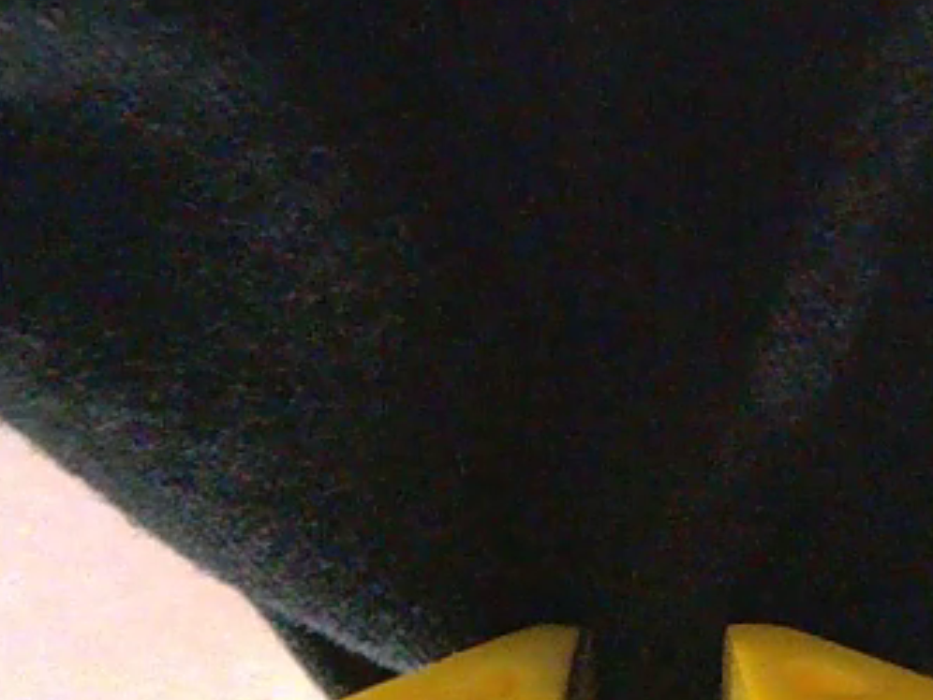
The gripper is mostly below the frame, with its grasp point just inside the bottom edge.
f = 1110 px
What lateral and vertical jog brings the TCP onto the line toward the black t-shirt at x=914, y=102 in inches? Return JSON. Use signs: + is right and down.
=> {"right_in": 0.7, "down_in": -1.9}
How far forward is the black t-shirt at x=914, y=102, measured from the fingertips along where the gripper points in inches? Return JSON.
=> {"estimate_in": 0.3}
